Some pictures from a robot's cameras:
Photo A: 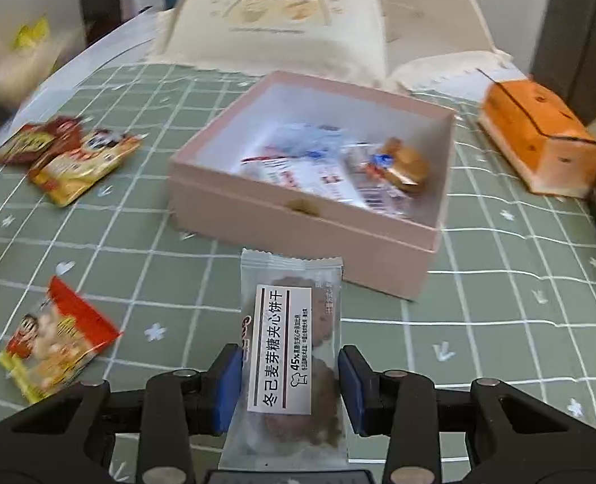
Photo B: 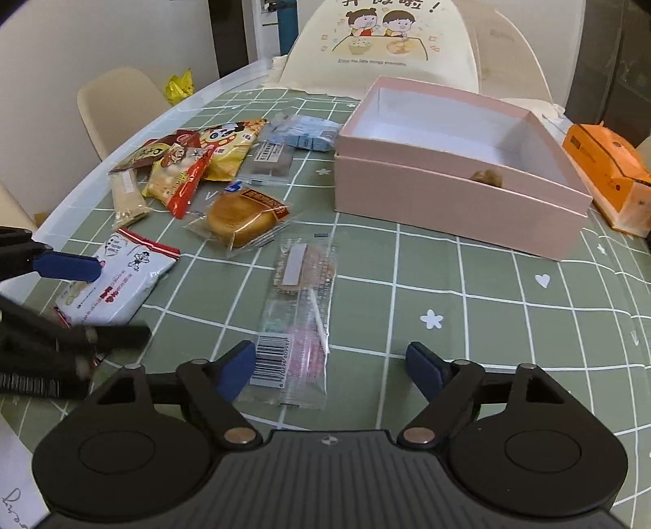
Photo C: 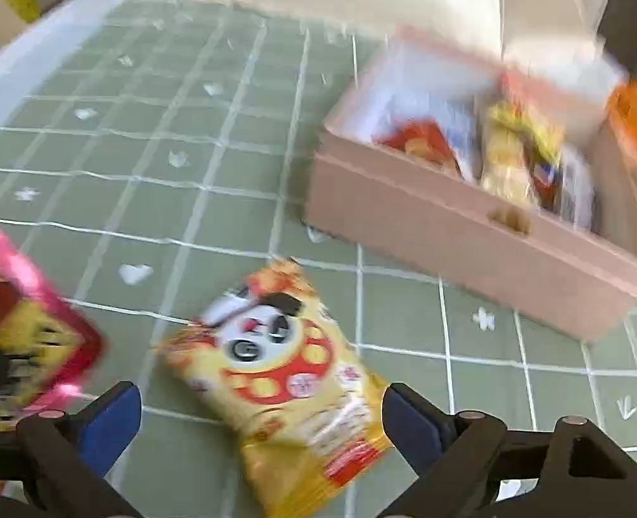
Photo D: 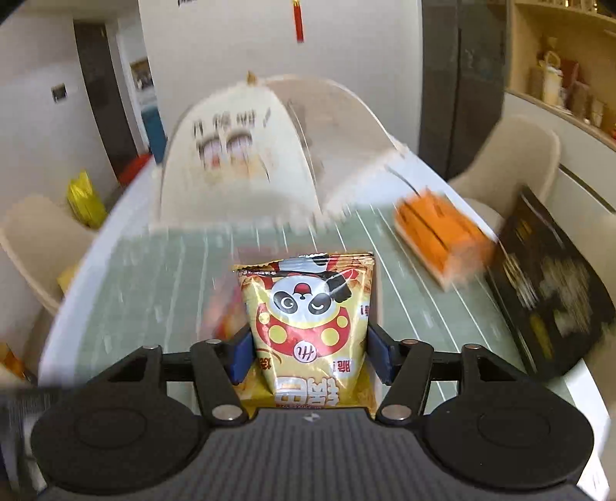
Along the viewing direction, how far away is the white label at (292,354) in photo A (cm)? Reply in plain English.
13.0 centimeters from the camera.

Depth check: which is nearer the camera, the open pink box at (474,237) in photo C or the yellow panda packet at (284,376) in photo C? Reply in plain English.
The yellow panda packet, I think.

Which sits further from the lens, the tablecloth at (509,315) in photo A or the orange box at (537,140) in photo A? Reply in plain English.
That's the orange box.

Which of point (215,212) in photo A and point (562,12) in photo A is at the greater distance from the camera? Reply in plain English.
Point (562,12) in photo A.

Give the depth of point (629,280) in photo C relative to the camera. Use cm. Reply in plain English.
Around 21.3 centimeters.

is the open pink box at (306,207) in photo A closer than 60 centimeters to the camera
Yes

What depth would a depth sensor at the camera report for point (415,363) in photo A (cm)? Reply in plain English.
It's roughly 26.0 centimeters from the lens.

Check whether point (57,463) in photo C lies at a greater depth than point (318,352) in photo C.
No

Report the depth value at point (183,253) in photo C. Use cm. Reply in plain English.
Its depth is about 25.5 centimeters.

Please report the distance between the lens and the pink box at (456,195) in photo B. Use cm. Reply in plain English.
Its depth is about 19.7 centimeters.

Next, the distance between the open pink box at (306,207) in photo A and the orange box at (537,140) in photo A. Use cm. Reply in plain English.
Looks like 27.7 centimeters.

